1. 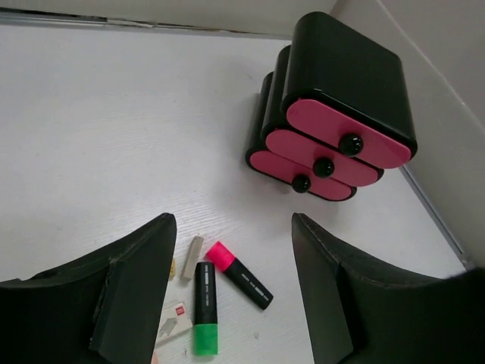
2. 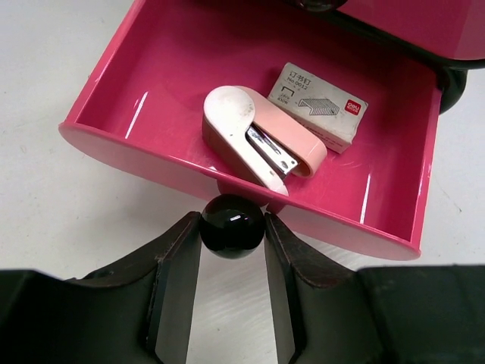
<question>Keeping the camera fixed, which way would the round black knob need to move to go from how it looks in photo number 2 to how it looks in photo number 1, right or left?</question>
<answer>right</answer>
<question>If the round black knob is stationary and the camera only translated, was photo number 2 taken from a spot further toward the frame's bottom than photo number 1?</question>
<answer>no</answer>
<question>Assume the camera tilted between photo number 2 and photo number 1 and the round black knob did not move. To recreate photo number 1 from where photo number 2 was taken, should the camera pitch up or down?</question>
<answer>down</answer>
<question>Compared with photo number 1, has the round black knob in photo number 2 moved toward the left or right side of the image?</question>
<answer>left</answer>
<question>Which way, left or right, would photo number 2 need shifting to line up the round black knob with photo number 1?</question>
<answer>right</answer>
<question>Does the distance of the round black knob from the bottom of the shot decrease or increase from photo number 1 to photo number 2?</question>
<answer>decrease</answer>
